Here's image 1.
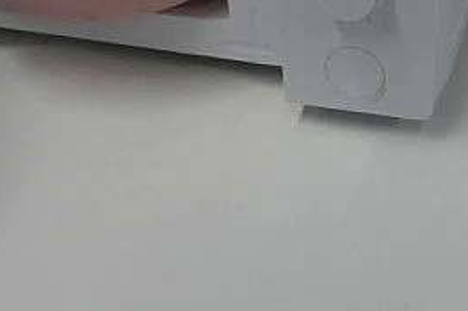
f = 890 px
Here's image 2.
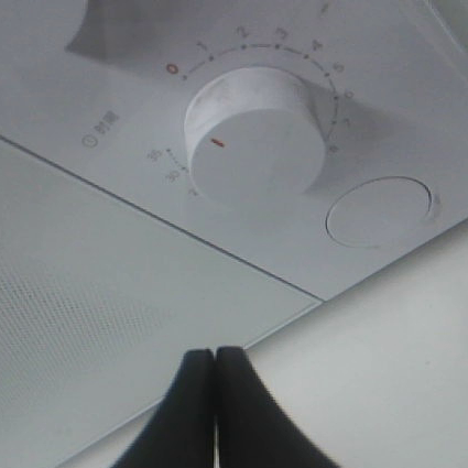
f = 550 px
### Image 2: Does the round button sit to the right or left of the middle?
Right.

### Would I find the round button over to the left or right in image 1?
Right.

